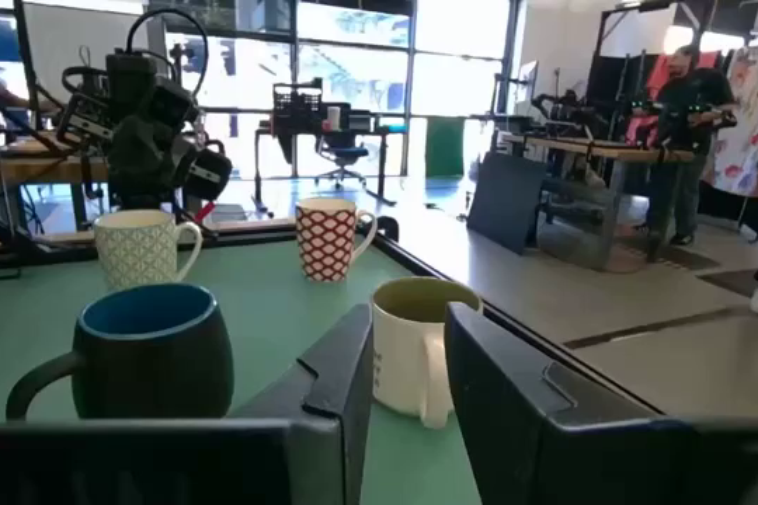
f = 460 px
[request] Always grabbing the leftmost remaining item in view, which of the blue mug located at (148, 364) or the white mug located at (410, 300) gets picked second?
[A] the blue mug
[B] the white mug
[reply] B
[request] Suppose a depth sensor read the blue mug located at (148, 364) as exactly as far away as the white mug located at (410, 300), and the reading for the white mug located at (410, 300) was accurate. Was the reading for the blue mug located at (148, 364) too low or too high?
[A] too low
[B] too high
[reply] B
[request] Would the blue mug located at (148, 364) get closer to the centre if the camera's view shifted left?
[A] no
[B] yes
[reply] B
